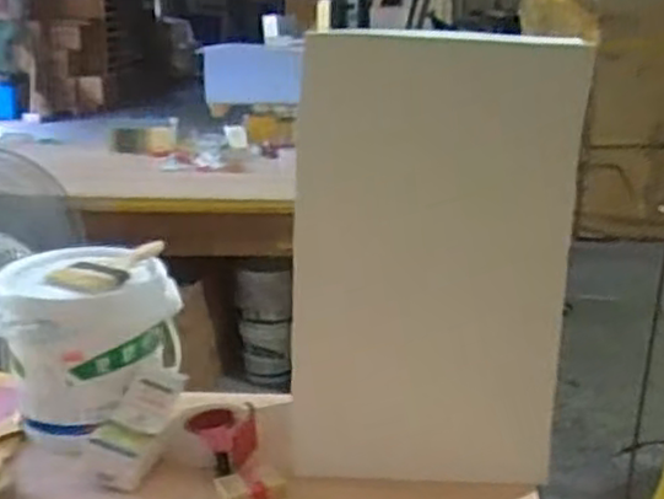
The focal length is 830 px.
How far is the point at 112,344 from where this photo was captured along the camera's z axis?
1276 millimetres

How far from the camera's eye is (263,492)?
1.138 meters

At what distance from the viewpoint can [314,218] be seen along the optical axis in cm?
116.0

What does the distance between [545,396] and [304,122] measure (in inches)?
19.82

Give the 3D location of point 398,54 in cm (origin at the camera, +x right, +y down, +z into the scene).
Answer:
(8.7, -25.4, 107.8)

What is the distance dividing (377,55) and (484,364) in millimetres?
451

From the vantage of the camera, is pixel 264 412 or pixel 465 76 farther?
pixel 264 412

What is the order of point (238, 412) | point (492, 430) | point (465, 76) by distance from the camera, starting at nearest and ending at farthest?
1. point (465, 76)
2. point (492, 430)
3. point (238, 412)

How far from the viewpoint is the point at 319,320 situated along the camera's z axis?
1.181 m

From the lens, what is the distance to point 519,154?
1095 mm

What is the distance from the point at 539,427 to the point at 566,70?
49.3cm

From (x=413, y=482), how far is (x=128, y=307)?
49.8 centimetres

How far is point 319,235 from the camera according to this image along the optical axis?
3.813ft

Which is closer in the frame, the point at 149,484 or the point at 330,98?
the point at 330,98

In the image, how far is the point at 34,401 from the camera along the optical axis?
4.123 feet

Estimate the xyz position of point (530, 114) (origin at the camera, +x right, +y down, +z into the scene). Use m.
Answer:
(0.263, -0.178, 1.082)

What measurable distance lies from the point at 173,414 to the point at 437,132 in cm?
57.6

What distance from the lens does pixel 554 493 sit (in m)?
2.738

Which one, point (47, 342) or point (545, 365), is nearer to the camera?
point (545, 365)

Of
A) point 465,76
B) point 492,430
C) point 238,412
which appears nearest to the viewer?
point 465,76

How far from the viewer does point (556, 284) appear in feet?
3.627

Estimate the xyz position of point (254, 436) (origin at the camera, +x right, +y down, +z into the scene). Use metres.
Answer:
(-0.119, 0.290, 1.305)

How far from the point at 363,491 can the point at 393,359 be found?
0.188m
